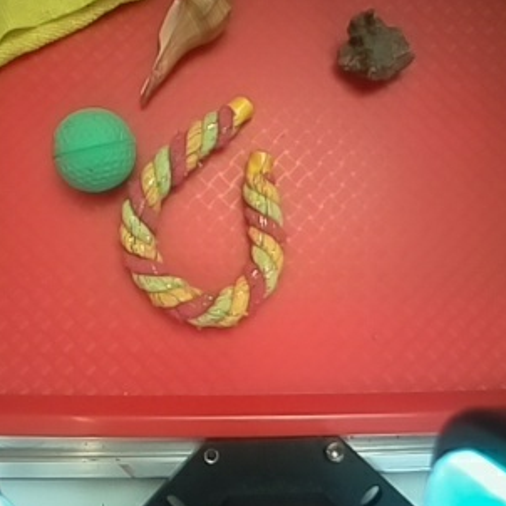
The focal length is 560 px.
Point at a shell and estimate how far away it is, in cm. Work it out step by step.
Location: (191, 22)
Endpoints: (166, 15), (205, 45)
Size in the image = √((205 - 166)² + (45 - 15)²) = 49 px
Actual size ≈ 2.6 cm
Depth = focal length × actual size / size in the image = 560 × 2.6 / 49 = 29.7 cm
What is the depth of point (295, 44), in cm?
30.4
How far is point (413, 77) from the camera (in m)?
0.303
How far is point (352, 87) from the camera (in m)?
0.302
